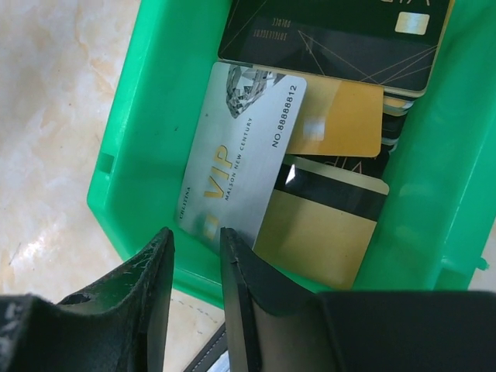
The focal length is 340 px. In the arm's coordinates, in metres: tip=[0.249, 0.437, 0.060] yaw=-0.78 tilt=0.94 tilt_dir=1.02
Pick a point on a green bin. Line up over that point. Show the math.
Green bin: at (470, 119)
Going straight down, the gripper lands at: (202, 233)
Error right in the picture ≈ 0.093 m
Error up in the picture ≈ 0.038 m
Picture right, in the arm's axes = (cos(yaw), sin(yaw)) = (cos(-0.78), sin(-0.78)) = (0.711, -0.703)
Picture up, in the arm's axes = (-sin(yaw), cos(yaw)) = (0.703, 0.711)
Move = error right × picture right + error up × picture up = 0.093 × (0.711, -0.703) + 0.038 × (0.703, 0.711) = (0.093, -0.038) m
Goal = tip + move = (0.249, 0.437) + (0.093, -0.038) = (0.342, 0.399) m
Distance to move = √(0.093² + (-0.038)²) = 0.100 m
Lined up before moving (within 0.02 m)? 0.100 ≥ 0.02, so no
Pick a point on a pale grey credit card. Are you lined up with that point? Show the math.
Pale grey credit card: at (253, 97)
Going straight down, the gripper lands at: (202, 233)
Error right in the picture ≈ 0.025 m
Error up in the picture ≈ 0.059 m
Picture right, in the arm's axes = (cos(yaw), sin(yaw)) = (cos(-0.78), sin(-0.78)) = (0.711, -0.703)
Picture up, in the arm's axes = (-sin(yaw), cos(yaw)) = (0.703, 0.711)
Move = error right × picture right + error up × picture up = 0.025 × (0.711, -0.703) + 0.059 × (0.703, 0.711) = (0.059, 0.024) m
Goal = tip + move = (0.249, 0.437) + (0.059, 0.024) = (0.308, 0.461) m
Distance to move = √(0.059² + 0.024²) = 0.064 m
Lined up (within 0.02 m)? 0.064 ≥ 0.02, so no
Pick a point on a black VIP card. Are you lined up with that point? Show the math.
Black VIP card: at (358, 40)
Going straight down, the gripper lands at: (202, 233)
Error right in the picture ≈ 0.067 m
Error up in the picture ≈ 0.080 m
Picture right, in the arm's axes = (cos(yaw), sin(yaw)) = (cos(-0.78), sin(-0.78)) = (0.711, -0.703)
Picture up, in the arm's axes = (-sin(yaw), cos(yaw)) = (0.703, 0.711)
Move = error right × picture right + error up × picture up = 0.067 × (0.711, -0.703) + 0.080 × (0.703, 0.711) = (0.104, 0.010) m
Goal = tip + move = (0.249, 0.437) + (0.104, 0.010) = (0.353, 0.447) m
Distance to move = √(0.104² + 0.010²) = 0.104 m
Lined up (within 0.02 m)? 0.104 ≥ 0.02, so no
